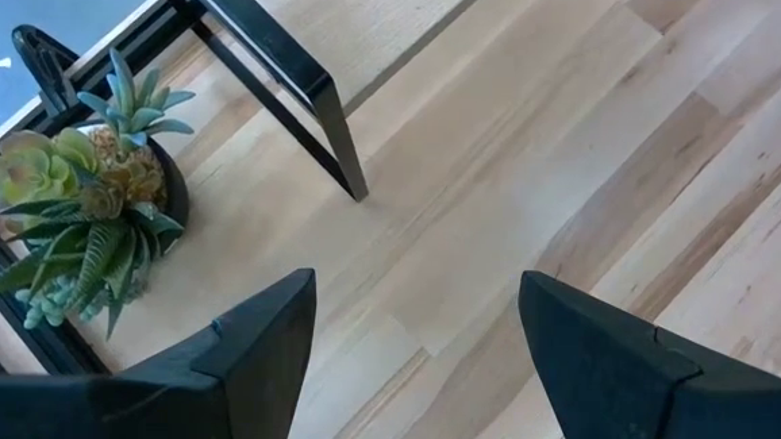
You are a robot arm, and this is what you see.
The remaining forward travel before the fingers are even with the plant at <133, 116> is 6 inches.
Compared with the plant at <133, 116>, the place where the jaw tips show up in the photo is lower.
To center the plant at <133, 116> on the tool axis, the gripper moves 6 inches to the left and 1 inch up.
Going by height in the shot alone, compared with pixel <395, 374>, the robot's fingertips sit higher.
